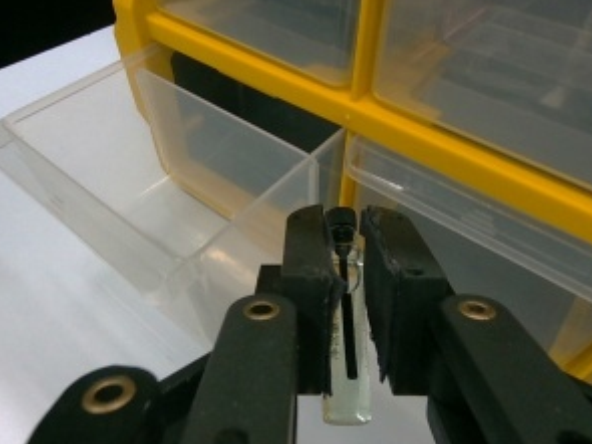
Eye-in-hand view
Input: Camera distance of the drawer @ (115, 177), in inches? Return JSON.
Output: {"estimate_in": 9.6}
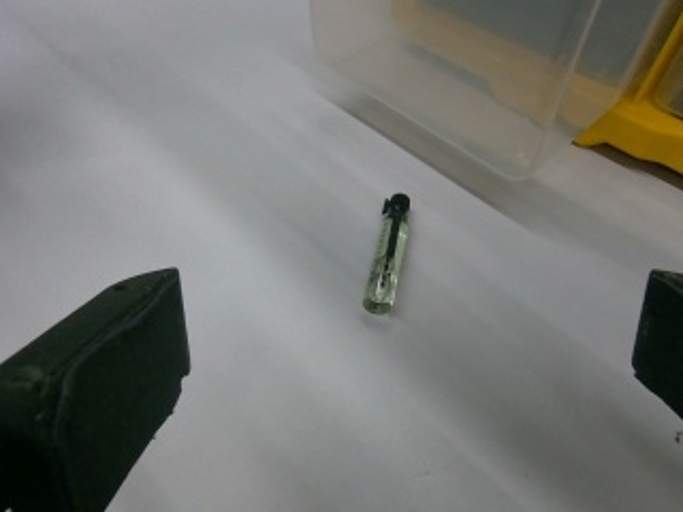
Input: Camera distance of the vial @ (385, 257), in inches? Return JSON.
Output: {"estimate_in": 6.4}
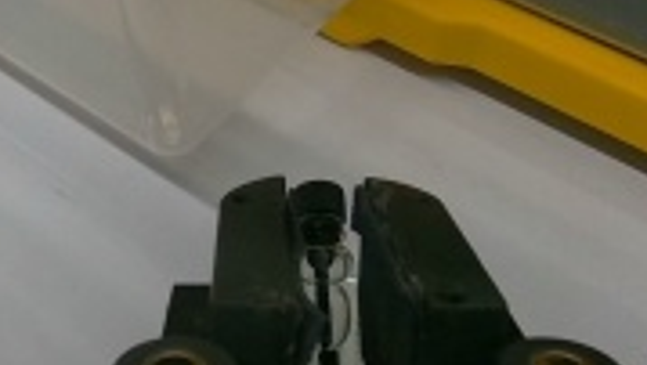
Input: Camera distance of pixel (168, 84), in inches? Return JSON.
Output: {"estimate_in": 5.6}
